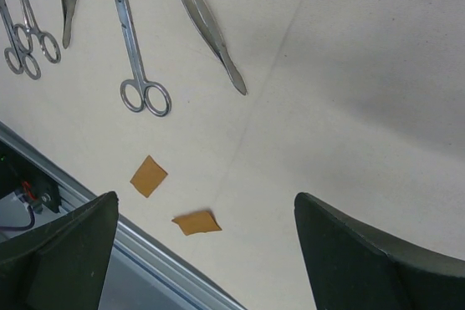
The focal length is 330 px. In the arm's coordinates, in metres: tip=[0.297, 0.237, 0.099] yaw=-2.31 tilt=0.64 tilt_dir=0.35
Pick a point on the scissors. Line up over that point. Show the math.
Scissors: pixel (140, 83)
Going straight down, the gripper lands at: (280, 124)
Gap right in the image: about -0.119 m
Gap up in the image: about 0.003 m
Image right, in the arm's axes = (cos(yaw), sin(yaw)) = (cos(-2.31), sin(-2.31)) = (-0.674, -0.739)
Image up, in the arm's axes = (-sin(yaw), cos(yaw)) = (0.739, -0.674)
Move = gap right * image right + gap up * image up = -0.119 * (-0.674, -0.739) + 0.003 * (0.739, -0.674) = (0.082, 0.086) m
New position = tip + move = (0.297, 0.237) + (0.082, 0.086) = (0.379, 0.323) m
Distance to move = sqrt(0.082^2 + 0.086^2) = 0.119 m
Lined up to begin with (within 0.02 m)? 0.119 >= 0.02, so no
